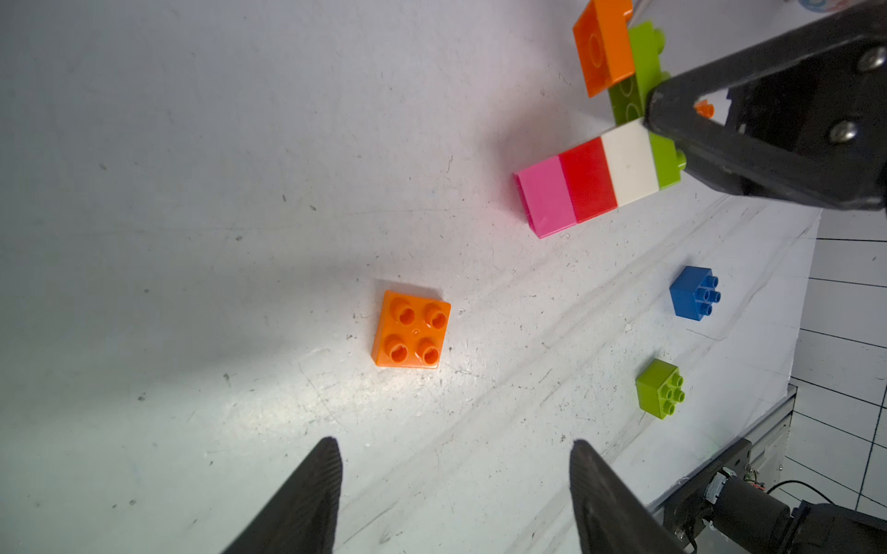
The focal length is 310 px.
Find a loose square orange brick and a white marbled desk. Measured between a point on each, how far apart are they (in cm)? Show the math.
Loose square orange brick: at (410, 330), depth ≈ 14.4 cm
White marbled desk: at (191, 240), depth ≈ 10.8 cm
Difference across the image ≈ 7.9 cm
Depth difference = 14.4 - 10.8 = 3.6 cm
Straight-line distance = sqrt(difference across the image^2 + depth difference^2) = sqrt(7.9^2 + 3.6^2) = 8.7 cm
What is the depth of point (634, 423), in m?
0.28
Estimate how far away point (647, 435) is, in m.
0.29
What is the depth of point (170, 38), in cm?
9.8
